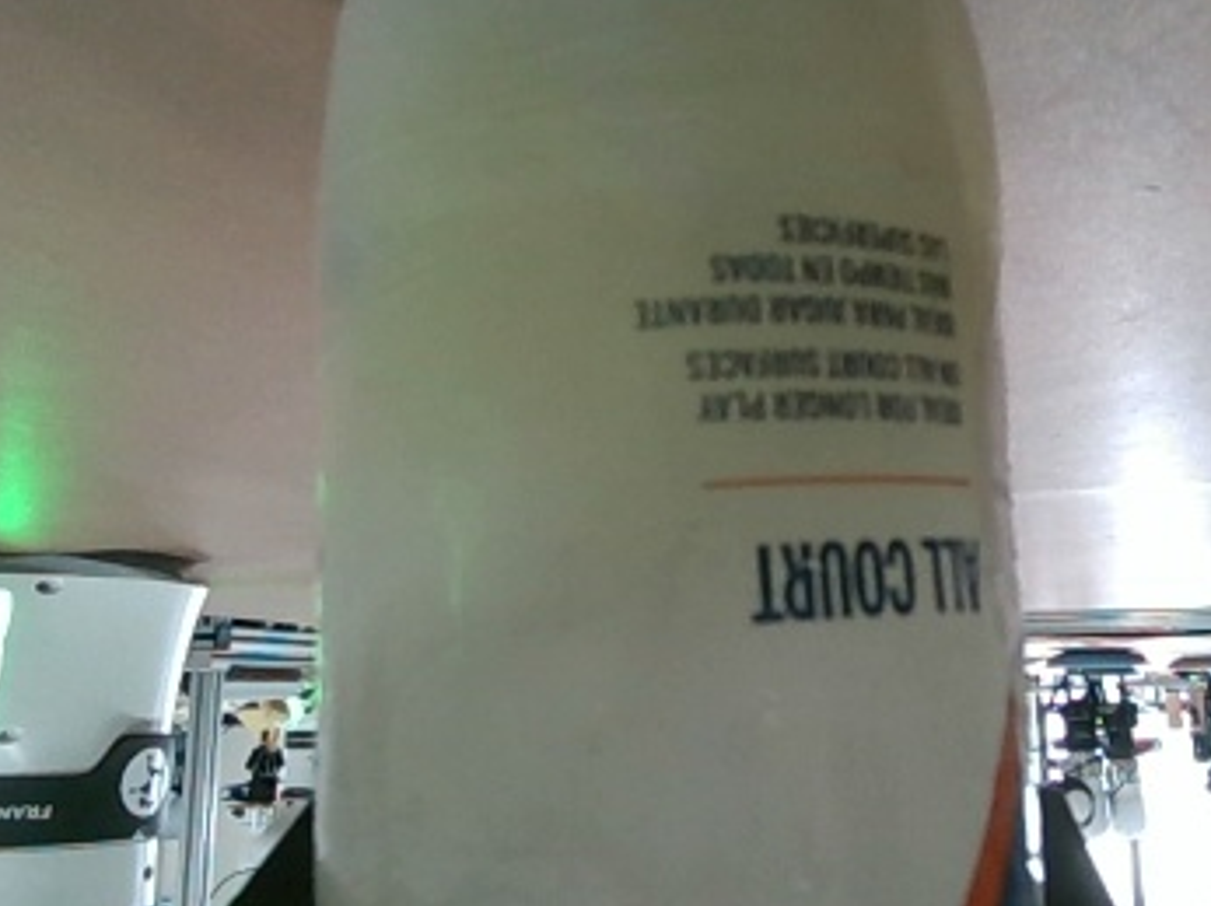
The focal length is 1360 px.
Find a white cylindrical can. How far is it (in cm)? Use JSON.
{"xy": [670, 568], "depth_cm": 11.1}
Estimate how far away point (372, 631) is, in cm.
11.9
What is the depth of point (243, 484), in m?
0.52
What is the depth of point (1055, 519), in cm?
66.3
